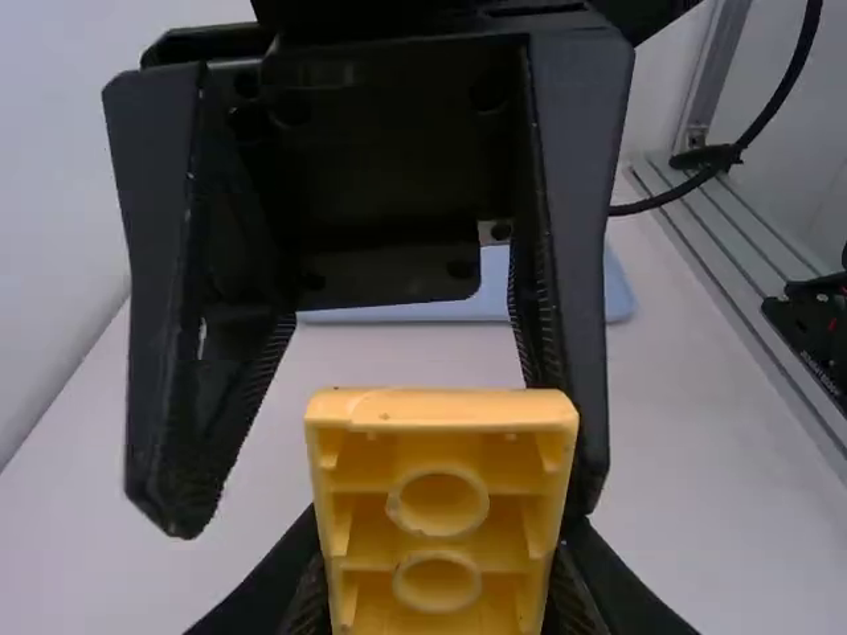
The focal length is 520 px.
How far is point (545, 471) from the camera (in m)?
0.066
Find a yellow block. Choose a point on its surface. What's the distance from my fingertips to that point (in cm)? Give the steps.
Where the fingertips would meet: pixel (437, 510), depth ≈ 9.5 cm
Yellow block: pixel (440, 508), depth ≈ 7.0 cm
Ahead = object depth − fingertip depth = 7.0 − 9.5 = -2.5 cm
Right of the fingertips ≈ 0.0 cm
Down from the fingertips ≈ -0.9 cm
Straight-line distance = √(ahead² + right² + down²) = √((-2.5)² + 0.0² + (-0.9)²) = 2.7 cm
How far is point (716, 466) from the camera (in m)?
0.417
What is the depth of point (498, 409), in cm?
6.4
